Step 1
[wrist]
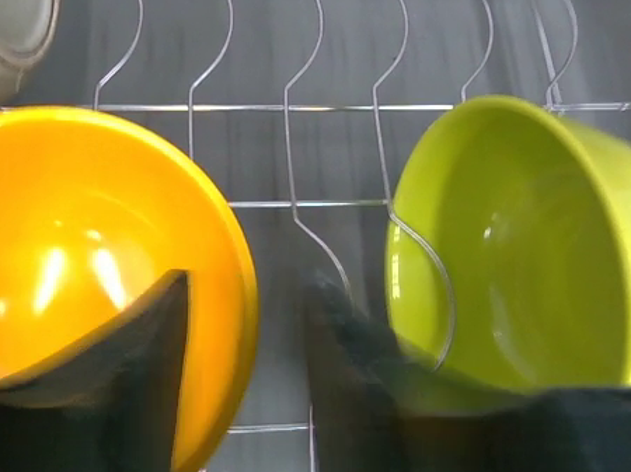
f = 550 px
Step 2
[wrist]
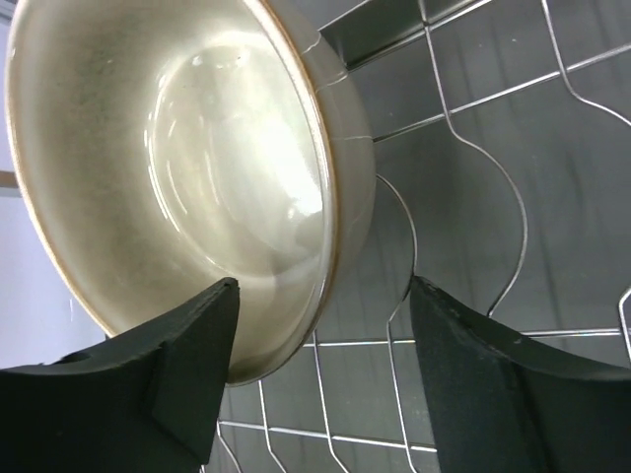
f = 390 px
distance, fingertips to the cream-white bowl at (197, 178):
82 millimeters
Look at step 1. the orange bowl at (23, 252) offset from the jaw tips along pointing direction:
19 millimeters
